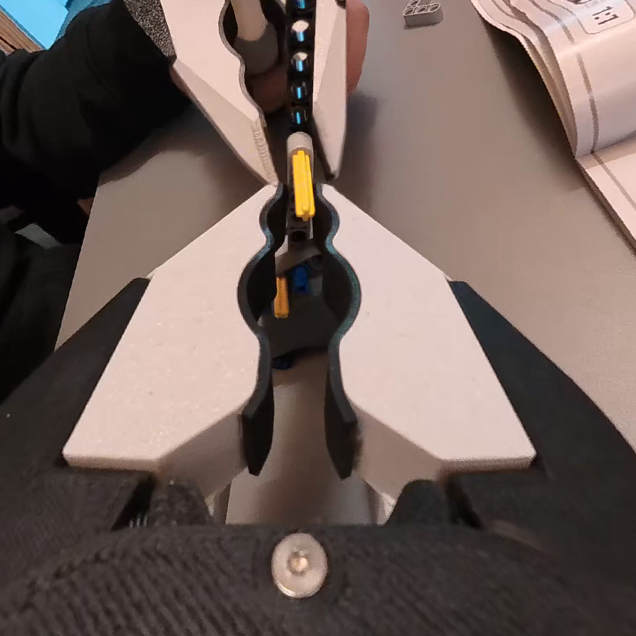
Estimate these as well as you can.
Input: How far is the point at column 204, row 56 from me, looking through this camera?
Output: 160 millimeters.
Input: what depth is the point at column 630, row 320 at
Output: 145 millimeters.
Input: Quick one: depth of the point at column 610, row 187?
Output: 159 millimeters.
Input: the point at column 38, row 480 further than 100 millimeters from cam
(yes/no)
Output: No.
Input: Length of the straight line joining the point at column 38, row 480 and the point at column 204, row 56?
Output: 150 millimeters.
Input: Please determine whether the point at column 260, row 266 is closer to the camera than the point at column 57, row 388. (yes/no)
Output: No.
